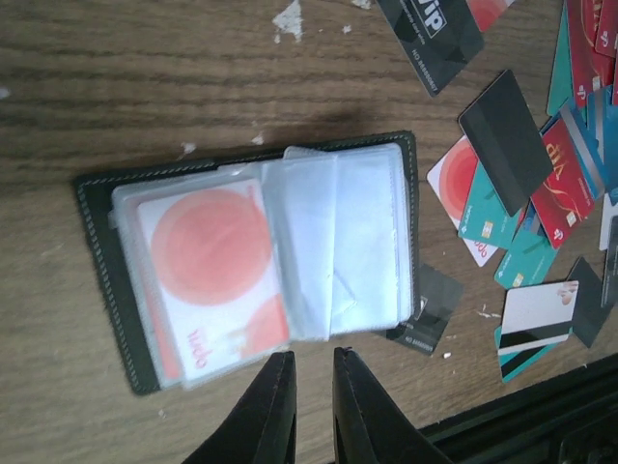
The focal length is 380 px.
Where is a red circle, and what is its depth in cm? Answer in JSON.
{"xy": [210, 250], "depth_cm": 17.0}
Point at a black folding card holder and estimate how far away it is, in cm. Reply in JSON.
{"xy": [93, 188], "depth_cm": 15.4}
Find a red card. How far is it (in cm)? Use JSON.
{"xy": [563, 202], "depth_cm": 28.8}
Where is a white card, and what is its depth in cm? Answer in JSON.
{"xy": [537, 319], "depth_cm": 30.4}
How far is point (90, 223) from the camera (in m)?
0.157
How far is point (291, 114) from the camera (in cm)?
18.8
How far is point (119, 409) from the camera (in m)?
0.178
